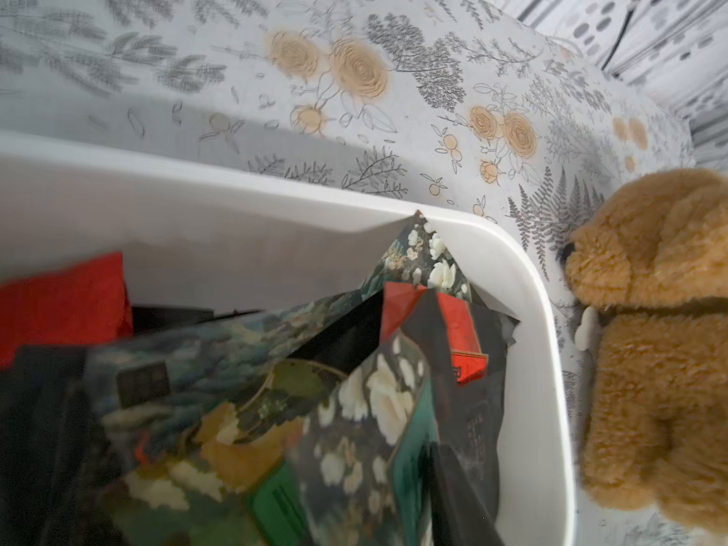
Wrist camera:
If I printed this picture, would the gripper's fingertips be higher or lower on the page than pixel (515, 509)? Higher
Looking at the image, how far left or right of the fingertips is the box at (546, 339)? 7.6 centimeters right
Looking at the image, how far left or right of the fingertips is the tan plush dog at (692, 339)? 19.9 centimeters right
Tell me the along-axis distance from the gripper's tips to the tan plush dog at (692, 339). 10.9 centimeters
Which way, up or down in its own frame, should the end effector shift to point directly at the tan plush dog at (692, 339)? Down
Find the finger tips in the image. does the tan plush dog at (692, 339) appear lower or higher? Higher
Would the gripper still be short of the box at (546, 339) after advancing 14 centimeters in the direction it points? No
